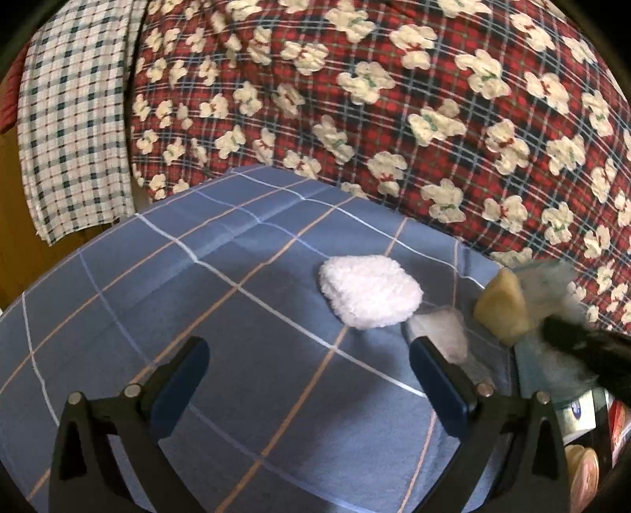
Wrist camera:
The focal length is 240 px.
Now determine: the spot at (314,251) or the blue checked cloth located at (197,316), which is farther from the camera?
the spot at (314,251)
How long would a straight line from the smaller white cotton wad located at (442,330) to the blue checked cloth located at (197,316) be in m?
roughly 0.190m
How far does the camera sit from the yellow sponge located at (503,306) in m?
roughly 0.180m
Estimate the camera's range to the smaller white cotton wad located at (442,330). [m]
roughly 0.168m
